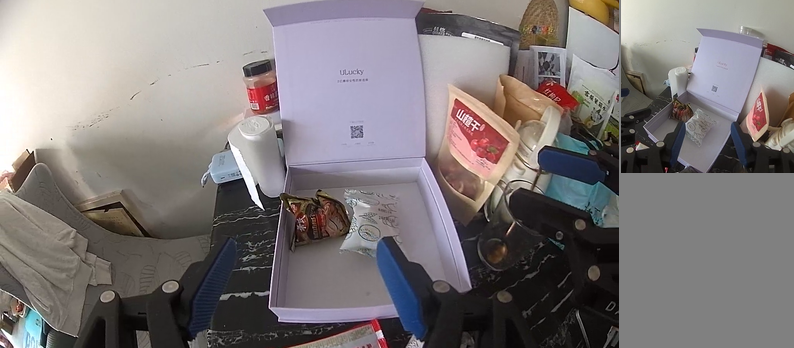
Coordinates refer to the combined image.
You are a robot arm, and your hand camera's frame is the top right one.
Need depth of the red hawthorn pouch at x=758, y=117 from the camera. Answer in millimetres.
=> 227 mm
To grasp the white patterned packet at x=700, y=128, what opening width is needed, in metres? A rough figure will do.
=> 0.07 m
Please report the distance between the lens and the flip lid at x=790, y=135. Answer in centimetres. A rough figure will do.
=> 16 cm
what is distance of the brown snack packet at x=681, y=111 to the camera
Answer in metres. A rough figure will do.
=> 0.35 m
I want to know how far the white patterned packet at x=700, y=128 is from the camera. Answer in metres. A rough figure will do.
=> 0.31 m
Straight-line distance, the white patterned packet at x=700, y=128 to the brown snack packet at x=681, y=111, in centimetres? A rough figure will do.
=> 9 cm
